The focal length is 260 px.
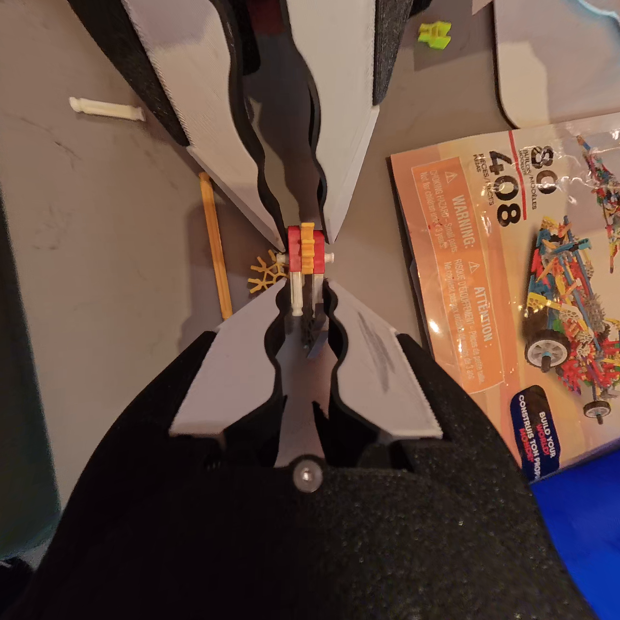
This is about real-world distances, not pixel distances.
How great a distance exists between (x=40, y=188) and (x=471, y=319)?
25.6cm

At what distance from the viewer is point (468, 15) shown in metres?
0.167

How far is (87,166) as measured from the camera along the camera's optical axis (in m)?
0.140

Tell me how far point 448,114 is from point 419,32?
5.1cm

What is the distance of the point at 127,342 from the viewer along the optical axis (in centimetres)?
14.9

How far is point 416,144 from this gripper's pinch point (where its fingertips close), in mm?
115

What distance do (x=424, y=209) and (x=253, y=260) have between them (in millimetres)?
110

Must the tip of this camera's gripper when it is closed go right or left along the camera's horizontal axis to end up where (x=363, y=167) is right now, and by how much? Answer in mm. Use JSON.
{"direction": "right", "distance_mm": 33}

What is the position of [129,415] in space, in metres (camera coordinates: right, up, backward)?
(-0.046, -0.027, -0.067)

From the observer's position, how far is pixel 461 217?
16.2 cm

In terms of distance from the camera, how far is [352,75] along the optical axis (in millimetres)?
83

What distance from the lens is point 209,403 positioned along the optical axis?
0.070 metres

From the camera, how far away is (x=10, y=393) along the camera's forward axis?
0.435 ft

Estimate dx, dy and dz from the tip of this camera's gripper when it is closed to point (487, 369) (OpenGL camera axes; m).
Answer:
(0.114, -0.053, -0.016)

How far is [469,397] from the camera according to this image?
0.238ft

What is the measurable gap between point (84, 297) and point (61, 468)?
0.099 m

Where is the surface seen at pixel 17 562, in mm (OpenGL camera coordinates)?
(-165, -142, -147)

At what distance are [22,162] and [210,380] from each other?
0.165 m

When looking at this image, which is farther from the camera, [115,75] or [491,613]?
[115,75]

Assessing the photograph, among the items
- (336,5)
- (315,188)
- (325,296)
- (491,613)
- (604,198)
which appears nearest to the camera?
(491,613)

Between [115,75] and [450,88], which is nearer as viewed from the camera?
[115,75]

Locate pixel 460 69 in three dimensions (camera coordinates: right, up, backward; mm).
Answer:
(97, 156, -168)

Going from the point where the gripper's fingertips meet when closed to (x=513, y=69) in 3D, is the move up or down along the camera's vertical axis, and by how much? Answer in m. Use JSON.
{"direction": "up", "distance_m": 0.143}

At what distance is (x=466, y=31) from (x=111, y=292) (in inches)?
10.71

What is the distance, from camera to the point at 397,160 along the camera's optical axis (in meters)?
0.161

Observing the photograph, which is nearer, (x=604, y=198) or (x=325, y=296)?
(x=325, y=296)

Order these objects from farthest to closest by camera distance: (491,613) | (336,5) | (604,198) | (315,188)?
1. (604,198)
2. (315,188)
3. (336,5)
4. (491,613)
